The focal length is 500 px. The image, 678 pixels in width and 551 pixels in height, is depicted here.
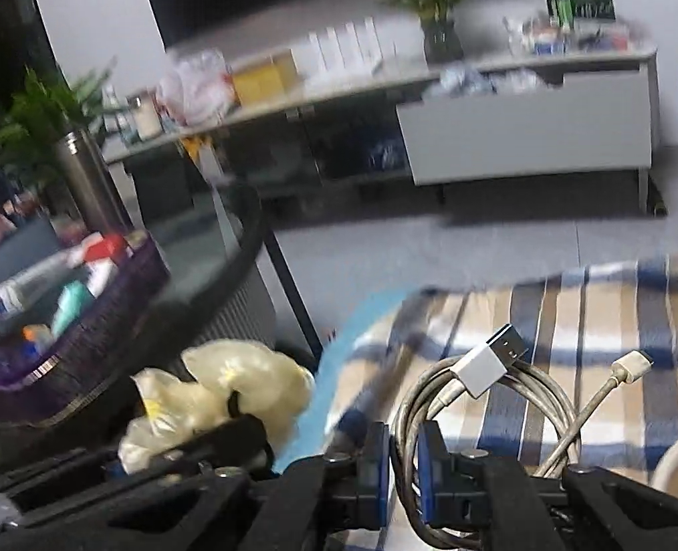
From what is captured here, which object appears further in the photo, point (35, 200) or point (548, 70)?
point (548, 70)

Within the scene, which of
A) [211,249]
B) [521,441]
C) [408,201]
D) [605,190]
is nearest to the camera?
[521,441]

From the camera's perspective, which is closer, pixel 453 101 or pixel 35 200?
pixel 35 200

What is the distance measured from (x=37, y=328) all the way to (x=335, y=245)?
45.57 inches

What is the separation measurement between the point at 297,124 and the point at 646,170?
3.228 ft

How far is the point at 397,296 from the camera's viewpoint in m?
0.482

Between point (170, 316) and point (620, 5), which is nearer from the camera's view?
point (170, 316)

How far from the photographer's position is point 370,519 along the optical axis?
88 millimetres

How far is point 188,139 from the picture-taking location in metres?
1.496

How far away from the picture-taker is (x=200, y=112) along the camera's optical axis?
1.494 metres

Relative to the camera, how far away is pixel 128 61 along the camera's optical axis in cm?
184.8

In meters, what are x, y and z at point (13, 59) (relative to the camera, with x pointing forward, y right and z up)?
(2.665, -2.291, 1.513)

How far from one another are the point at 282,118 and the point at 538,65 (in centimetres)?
75.0

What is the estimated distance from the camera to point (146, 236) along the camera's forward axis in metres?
0.517

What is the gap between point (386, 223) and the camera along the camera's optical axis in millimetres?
1529

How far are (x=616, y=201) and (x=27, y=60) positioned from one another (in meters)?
3.467

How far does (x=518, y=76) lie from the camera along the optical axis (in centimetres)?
105.0

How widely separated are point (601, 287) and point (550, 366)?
3.75 inches

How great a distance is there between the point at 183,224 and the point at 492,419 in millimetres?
539

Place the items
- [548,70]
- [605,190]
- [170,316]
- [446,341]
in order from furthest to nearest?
1. [605,190]
2. [548,70]
3. [170,316]
4. [446,341]

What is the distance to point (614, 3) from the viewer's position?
1.151 meters

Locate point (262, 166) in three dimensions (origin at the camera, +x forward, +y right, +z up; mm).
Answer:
(1580, -252, 354)

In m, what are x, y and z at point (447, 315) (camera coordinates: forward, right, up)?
(0.429, 0.095, -0.035)
